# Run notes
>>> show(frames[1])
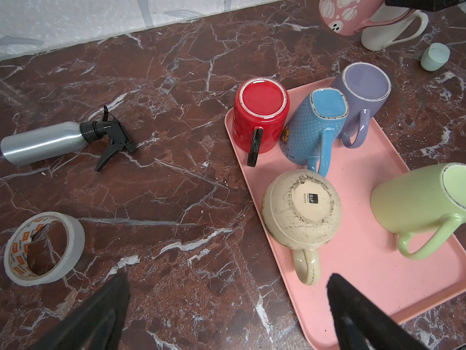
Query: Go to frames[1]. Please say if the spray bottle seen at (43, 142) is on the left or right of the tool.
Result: left
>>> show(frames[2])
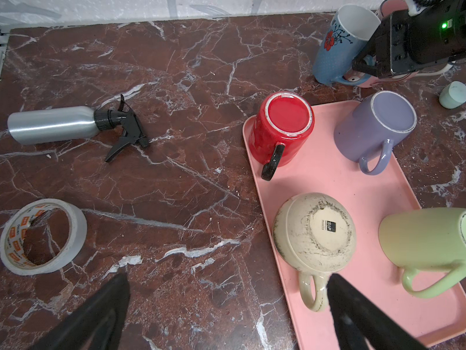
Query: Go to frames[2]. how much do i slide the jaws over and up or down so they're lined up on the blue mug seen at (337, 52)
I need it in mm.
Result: right by 191 mm, then up by 113 mm
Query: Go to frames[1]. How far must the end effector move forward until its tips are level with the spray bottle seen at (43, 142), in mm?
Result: approx. 247 mm
